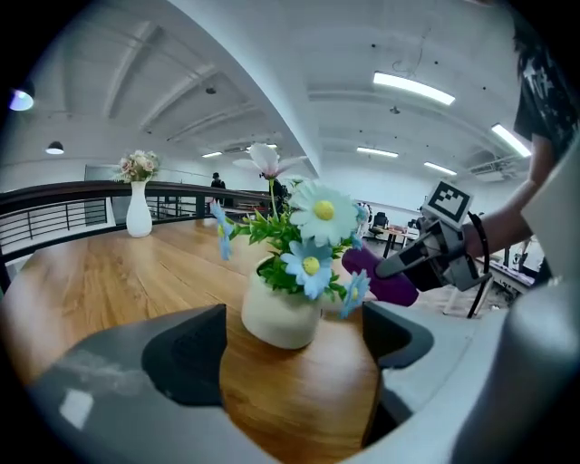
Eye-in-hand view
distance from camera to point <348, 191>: 449.8 cm
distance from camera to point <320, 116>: 285.2 cm
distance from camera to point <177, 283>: 19.7 cm
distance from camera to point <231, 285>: 23.2 cm
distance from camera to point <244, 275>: 27.3 cm
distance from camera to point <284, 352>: 12.5 cm
